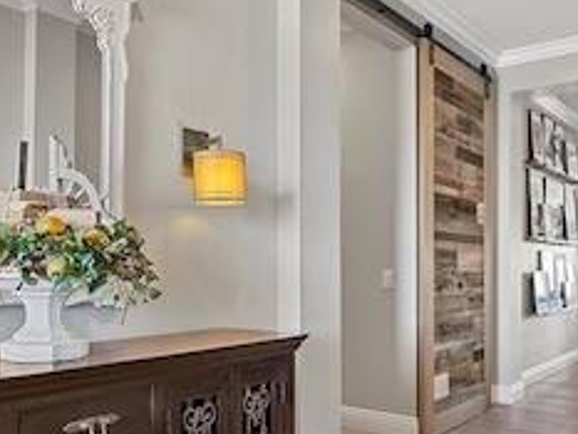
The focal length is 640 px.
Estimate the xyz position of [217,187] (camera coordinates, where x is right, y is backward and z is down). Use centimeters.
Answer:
(-28, -248, -11)

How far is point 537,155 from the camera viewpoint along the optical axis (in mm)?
6054

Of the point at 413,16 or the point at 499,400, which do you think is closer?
the point at 413,16

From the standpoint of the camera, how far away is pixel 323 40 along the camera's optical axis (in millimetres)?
3249

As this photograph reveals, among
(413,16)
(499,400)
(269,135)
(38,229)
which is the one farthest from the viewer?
(499,400)

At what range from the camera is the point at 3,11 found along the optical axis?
207 cm

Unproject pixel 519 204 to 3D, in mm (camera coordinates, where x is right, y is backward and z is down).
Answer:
(2043, -5700, -89)

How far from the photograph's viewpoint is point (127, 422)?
5.93 ft

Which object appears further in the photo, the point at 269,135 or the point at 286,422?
the point at 269,135

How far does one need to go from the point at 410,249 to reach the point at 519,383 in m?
2.07

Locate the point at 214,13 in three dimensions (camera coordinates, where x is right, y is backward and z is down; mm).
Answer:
(-321, -2820, -863)

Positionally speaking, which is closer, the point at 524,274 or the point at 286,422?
the point at 286,422

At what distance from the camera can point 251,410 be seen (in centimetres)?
225

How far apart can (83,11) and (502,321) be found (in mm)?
4216

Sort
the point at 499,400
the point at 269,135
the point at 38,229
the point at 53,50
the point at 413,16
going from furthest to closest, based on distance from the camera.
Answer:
the point at 499,400 → the point at 413,16 → the point at 269,135 → the point at 53,50 → the point at 38,229

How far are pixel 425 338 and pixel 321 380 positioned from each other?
4.33ft

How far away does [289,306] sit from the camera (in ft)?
9.74

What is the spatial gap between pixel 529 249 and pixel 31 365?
522 cm

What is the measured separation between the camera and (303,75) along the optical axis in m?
3.09

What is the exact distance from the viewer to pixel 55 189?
2105 mm

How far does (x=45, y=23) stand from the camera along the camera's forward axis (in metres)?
2.18

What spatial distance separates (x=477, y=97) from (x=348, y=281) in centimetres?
189

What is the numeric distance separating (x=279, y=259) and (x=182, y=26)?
3.62ft
